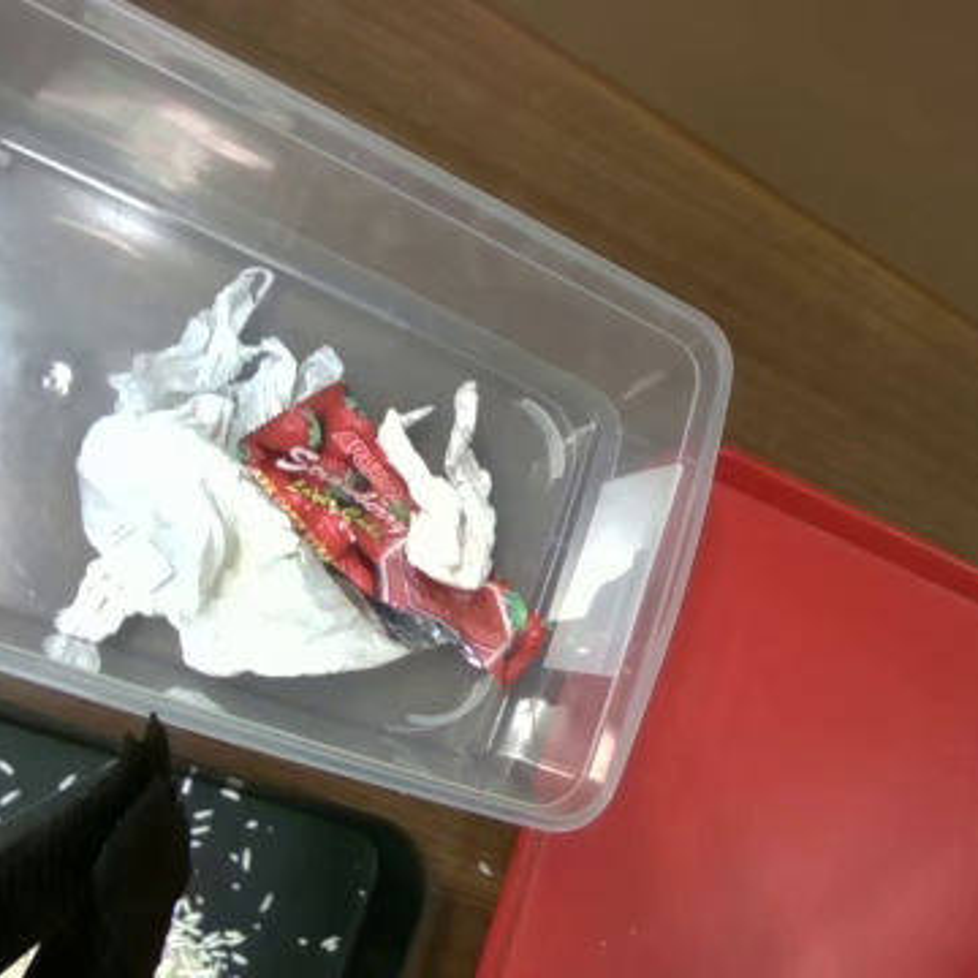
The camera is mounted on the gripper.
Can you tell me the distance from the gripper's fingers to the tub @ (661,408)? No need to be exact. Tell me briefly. 0.26 m in a straight line.
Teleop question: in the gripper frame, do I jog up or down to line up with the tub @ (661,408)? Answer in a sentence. Move down.
